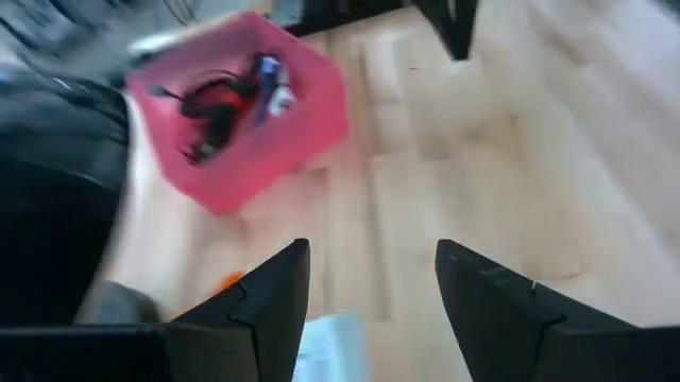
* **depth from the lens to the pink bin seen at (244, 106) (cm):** 42.8
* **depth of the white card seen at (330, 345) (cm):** 24.5
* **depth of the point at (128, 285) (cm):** 32.5
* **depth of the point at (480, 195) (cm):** 29.6
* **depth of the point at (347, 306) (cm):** 26.2
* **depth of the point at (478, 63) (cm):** 40.3
